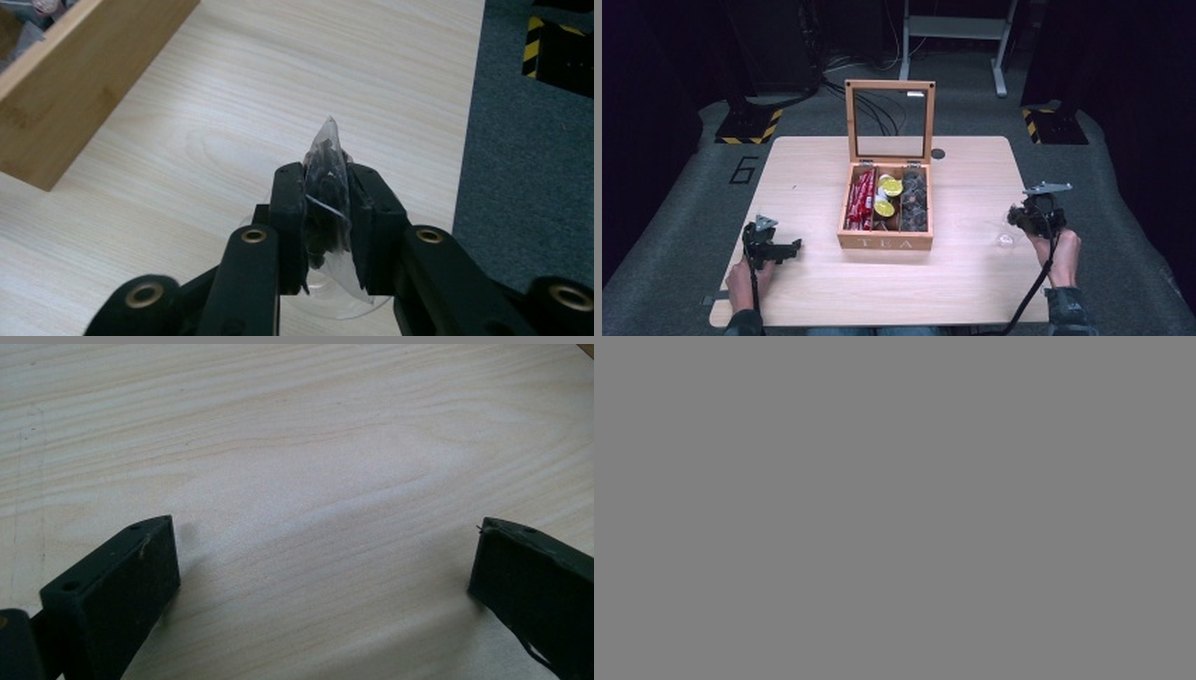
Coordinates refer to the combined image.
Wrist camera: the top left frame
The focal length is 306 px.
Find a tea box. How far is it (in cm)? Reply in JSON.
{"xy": [78, 78], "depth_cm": 21.3}
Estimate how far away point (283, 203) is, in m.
0.08
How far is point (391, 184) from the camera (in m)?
0.25
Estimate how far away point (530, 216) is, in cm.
98.1
